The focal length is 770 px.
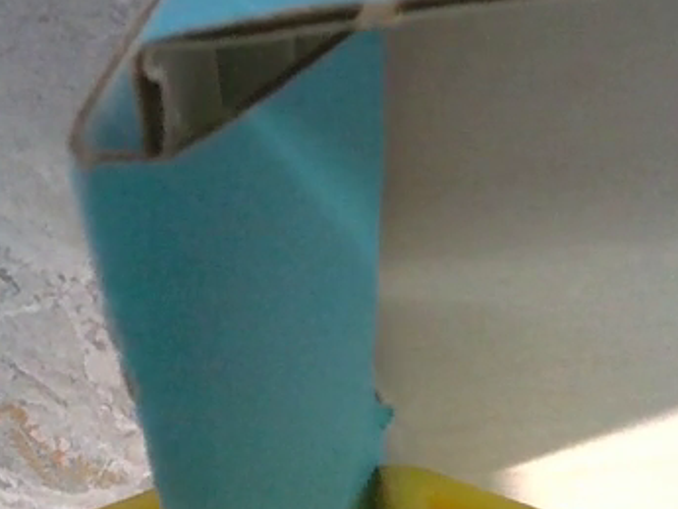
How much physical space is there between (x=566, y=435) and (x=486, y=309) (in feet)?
0.083

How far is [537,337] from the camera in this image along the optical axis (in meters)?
0.116

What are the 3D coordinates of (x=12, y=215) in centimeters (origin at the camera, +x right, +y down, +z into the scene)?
(-4.9, -0.6, 11.2)

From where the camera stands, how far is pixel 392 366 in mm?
116

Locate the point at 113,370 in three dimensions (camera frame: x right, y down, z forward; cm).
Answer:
(-3.5, 1.8, 11.8)

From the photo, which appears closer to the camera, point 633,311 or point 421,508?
point 421,508

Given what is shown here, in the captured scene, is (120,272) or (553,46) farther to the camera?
(553,46)

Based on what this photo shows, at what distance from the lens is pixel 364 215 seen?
98 millimetres

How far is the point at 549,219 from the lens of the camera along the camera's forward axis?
0.362ft

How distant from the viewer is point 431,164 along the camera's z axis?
10.6cm

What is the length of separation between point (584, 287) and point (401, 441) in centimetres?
3.6

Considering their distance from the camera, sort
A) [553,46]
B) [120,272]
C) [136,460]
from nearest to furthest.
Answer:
[120,272] < [553,46] < [136,460]

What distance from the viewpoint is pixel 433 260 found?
11.1cm

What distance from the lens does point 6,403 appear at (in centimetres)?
11.8

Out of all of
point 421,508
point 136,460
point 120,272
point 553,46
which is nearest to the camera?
point 120,272

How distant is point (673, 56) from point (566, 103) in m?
0.015

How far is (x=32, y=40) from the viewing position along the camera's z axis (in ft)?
0.353

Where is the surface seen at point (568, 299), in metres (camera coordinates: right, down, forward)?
(0.033, 0.006, 0.115)

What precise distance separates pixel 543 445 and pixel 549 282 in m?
0.027

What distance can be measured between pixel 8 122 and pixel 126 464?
0.056 m

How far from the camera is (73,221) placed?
0.113 meters

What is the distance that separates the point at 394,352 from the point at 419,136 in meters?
0.033

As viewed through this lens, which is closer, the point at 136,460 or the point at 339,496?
the point at 339,496
